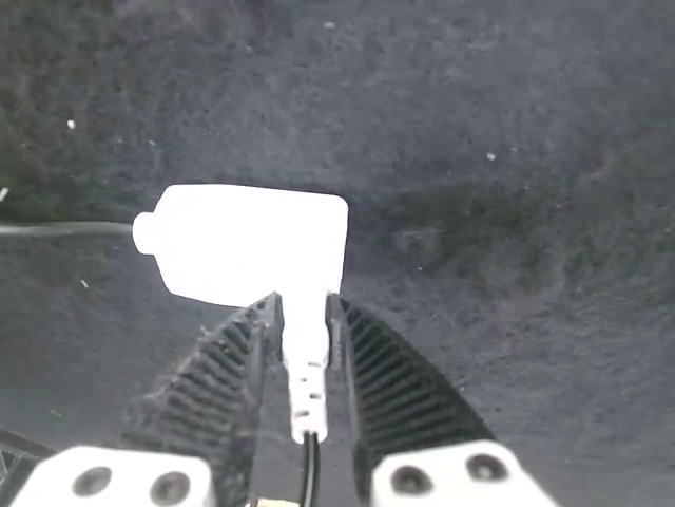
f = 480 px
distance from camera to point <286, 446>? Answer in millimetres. About 212 millimetres from the camera.
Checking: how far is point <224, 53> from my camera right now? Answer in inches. Roughly 4.1 inches.
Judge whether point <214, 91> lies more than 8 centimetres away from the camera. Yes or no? yes
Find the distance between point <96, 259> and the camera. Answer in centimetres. It's about 14.9 centimetres away.
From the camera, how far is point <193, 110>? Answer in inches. The depth is 4.5 inches.
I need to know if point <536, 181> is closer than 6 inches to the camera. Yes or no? yes
